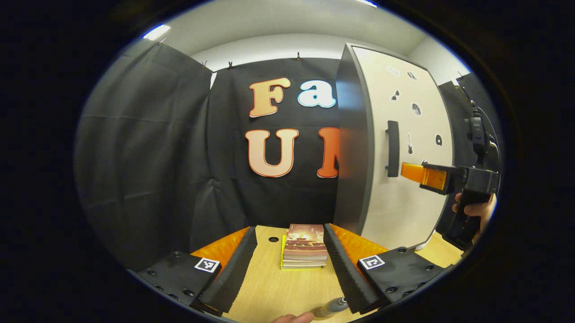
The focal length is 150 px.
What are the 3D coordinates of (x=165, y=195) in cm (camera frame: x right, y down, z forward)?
(-62.4, 19.1, 53.3)

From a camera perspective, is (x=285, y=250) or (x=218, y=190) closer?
(x=285, y=250)

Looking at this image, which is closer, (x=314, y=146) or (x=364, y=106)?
(x=364, y=106)

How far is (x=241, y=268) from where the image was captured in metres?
0.08

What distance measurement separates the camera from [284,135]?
846 millimetres

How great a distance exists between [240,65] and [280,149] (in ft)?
2.90

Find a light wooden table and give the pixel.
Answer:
(269, 291)

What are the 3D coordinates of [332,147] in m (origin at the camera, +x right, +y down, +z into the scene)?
(0.261, -0.097, 0.781)

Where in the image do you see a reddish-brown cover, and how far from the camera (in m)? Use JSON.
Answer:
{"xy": [304, 246], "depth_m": 0.466}

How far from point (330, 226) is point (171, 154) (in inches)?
31.94

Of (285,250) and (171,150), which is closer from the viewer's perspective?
(285,250)

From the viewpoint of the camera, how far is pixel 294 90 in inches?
33.42

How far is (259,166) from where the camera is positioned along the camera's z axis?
87.1 centimetres

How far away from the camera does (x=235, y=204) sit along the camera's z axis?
36.16 inches

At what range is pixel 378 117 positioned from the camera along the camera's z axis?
0.29m

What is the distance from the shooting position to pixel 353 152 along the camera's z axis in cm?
44.5

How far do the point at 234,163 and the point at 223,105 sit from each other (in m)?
0.48

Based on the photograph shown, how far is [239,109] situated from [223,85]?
31.3cm

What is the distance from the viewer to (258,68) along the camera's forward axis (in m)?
0.86
